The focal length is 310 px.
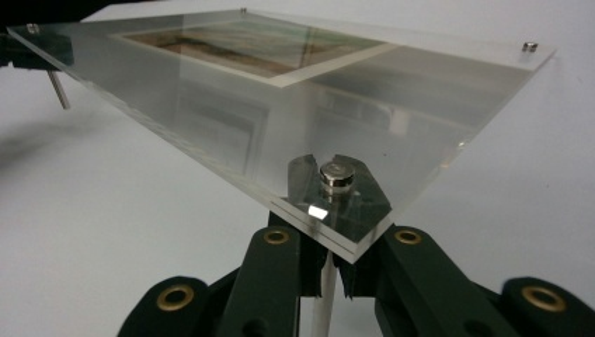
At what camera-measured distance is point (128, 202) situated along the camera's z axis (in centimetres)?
20.1

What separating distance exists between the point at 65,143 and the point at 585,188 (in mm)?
367

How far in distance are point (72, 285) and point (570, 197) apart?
0.257 m

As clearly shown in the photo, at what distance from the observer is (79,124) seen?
11.44 inches

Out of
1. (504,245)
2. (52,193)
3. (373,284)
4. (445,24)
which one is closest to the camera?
(373,284)

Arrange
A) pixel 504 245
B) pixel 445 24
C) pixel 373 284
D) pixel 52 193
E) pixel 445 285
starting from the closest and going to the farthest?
pixel 445 285 < pixel 373 284 < pixel 504 245 < pixel 52 193 < pixel 445 24

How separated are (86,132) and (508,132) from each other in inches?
13.01

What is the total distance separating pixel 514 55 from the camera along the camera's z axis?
21.2 centimetres

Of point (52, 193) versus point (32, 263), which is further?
point (52, 193)

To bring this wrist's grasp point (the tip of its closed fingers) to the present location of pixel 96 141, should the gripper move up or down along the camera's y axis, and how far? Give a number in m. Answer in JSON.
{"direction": "up", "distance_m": 0.030}

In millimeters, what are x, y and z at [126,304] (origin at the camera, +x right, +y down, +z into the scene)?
(-85, 68, 151)

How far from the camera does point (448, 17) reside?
0.275m

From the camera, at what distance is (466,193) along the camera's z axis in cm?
15.4

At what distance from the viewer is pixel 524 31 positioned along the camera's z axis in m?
0.234

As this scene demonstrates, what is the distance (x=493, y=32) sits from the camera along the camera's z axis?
0.242 meters

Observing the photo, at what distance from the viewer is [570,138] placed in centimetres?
16.2

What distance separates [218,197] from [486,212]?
0.477 feet

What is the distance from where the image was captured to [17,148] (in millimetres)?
283

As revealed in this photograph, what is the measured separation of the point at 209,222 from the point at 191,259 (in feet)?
0.075

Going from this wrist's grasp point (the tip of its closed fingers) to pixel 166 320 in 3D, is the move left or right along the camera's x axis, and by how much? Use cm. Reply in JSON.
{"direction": "left", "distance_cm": 3.1}

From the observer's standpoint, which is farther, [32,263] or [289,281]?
[32,263]

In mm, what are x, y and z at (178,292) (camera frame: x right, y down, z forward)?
(-22, 24, 58)

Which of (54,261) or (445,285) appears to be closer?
(445,285)

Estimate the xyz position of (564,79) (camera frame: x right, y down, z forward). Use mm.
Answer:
(169, -56, 192)

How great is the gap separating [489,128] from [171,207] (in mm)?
198

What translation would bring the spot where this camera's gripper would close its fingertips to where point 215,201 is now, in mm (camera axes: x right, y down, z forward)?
(-58, 14, 73)

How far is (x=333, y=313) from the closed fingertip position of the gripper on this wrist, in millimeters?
56
